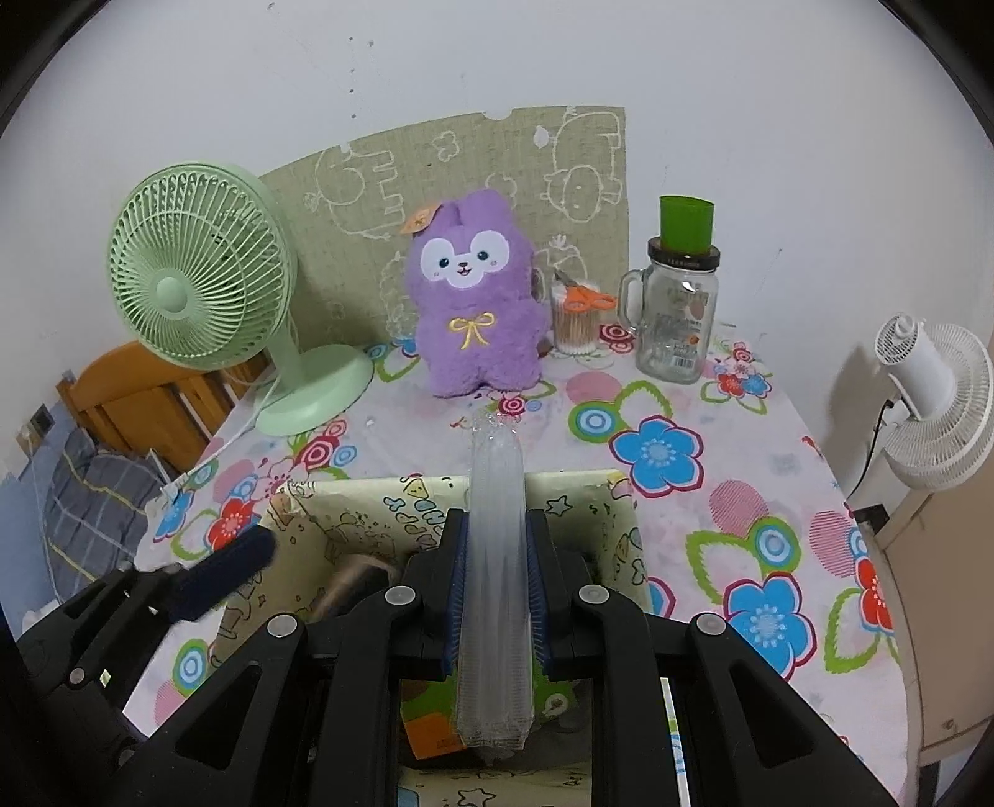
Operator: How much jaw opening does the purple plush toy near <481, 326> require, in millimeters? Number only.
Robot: 118
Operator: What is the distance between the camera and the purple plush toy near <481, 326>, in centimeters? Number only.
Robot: 35.8
